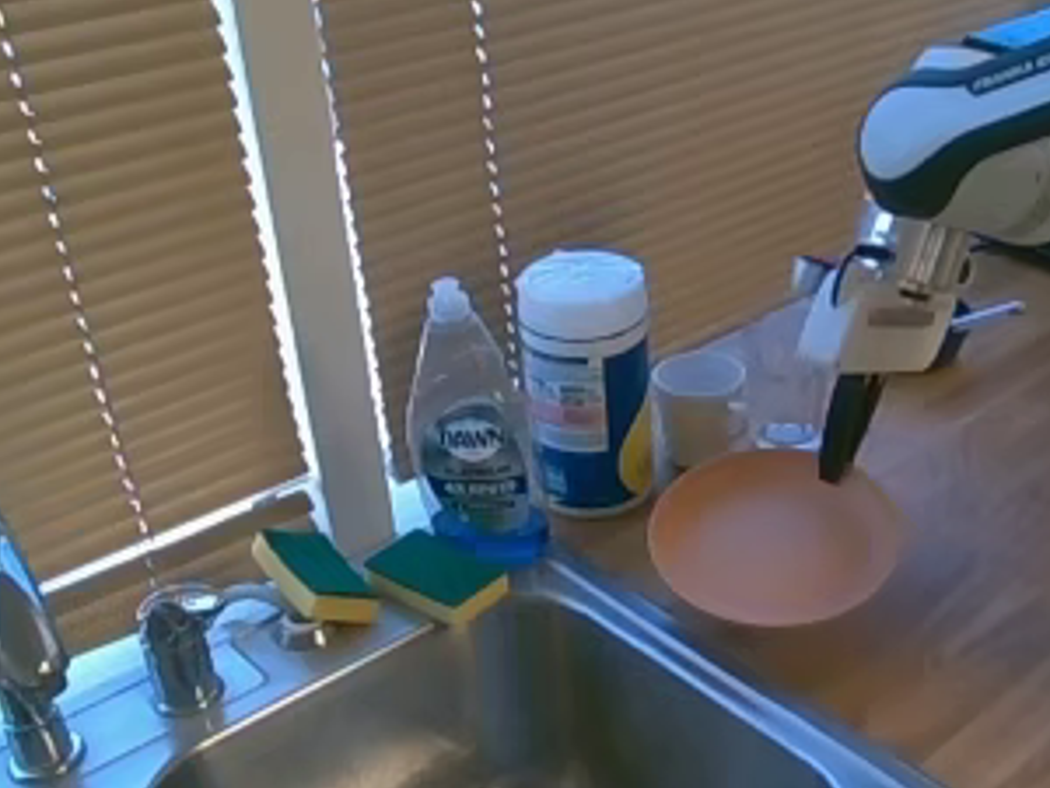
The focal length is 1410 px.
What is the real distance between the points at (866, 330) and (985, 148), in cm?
20.0
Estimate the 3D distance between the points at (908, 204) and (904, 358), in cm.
21.7
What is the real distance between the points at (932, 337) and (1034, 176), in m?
0.23
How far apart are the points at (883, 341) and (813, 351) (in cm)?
8.1
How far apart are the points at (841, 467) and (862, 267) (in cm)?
17.3
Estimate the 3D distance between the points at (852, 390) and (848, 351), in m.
0.07
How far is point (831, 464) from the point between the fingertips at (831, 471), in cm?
1.2
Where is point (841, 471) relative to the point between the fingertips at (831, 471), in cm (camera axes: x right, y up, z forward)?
0.7, 0.0, -1.1
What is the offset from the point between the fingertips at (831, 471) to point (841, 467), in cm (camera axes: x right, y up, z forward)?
0.7, 0.3, -1.3
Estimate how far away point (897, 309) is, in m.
1.09
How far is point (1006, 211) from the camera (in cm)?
96.5
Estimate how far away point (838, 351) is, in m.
1.02
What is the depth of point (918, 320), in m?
1.14
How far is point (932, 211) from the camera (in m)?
0.95
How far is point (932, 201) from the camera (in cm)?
93.1
